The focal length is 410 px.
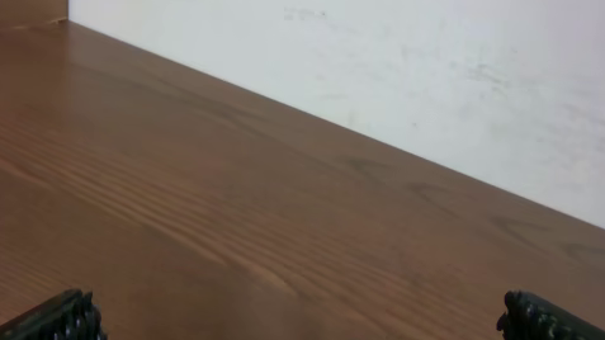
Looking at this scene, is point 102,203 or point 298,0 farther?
point 298,0

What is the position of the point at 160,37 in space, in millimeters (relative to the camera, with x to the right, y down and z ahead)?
(-220, -205, 637)

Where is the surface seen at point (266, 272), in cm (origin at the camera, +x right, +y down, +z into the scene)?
(-2.9, 8.3, 33.4)

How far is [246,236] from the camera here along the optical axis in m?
0.362

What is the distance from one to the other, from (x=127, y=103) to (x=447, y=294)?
1.354 ft

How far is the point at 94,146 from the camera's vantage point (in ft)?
1.340

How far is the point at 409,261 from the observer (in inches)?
15.63

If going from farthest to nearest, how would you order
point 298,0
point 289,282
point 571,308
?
point 298,0 > point 571,308 > point 289,282

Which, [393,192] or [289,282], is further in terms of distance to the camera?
[393,192]

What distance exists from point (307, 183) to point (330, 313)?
17.4 cm

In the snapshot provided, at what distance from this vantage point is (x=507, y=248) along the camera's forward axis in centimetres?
46.9

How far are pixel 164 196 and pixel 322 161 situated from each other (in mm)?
208

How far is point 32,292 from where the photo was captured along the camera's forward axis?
0.859 ft

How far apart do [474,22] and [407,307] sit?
0.375 metres

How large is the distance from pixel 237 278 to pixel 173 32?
451 mm

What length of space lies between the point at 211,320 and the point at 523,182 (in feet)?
1.641

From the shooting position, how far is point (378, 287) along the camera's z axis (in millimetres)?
357

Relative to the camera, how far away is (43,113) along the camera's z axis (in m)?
0.429

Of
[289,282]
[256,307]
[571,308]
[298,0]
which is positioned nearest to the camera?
[256,307]

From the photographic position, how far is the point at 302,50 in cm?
59.1

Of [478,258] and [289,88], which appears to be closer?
[478,258]

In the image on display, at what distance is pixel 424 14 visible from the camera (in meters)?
0.531

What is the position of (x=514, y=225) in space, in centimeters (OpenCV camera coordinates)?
(27.1, 7.1, 52.1)
